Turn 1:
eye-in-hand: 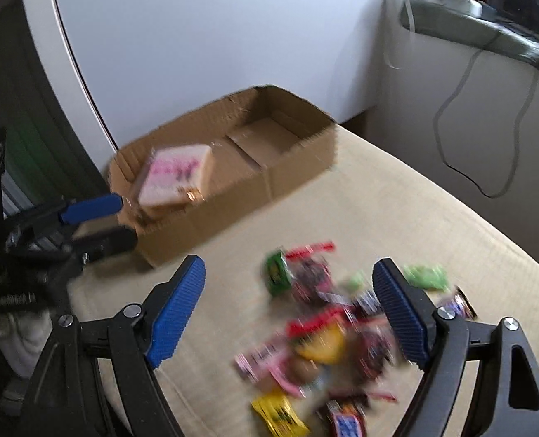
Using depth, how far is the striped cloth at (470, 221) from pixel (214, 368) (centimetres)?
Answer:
It's about 30.6 cm.
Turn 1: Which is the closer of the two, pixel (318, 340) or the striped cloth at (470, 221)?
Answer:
Pixel (318, 340) sits closer.
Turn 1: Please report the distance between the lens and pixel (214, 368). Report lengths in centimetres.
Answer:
That's 18.7 cm.
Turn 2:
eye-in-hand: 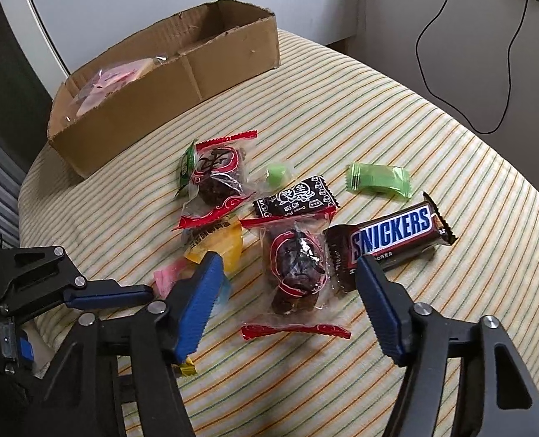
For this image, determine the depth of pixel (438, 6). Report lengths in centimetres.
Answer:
It's 26.2 cm away.
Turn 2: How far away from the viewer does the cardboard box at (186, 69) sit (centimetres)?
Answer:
Estimated at 18.7 cm.
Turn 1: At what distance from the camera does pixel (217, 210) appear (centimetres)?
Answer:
23.7 cm from the camera.
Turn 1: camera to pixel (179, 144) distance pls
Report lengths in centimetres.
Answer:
Looks like 34.0 cm.
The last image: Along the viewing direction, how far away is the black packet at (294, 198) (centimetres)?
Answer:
About 15.8 cm.
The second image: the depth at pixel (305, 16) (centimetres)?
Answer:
It's about 39.8 cm away.
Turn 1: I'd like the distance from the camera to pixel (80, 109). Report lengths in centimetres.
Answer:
Somewhere near 23.4 cm.
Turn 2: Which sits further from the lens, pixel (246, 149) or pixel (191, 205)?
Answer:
Pixel (246, 149) is farther.
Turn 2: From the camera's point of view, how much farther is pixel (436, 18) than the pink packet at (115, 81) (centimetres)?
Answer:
Pixel (436, 18) is 7.9 cm farther back.
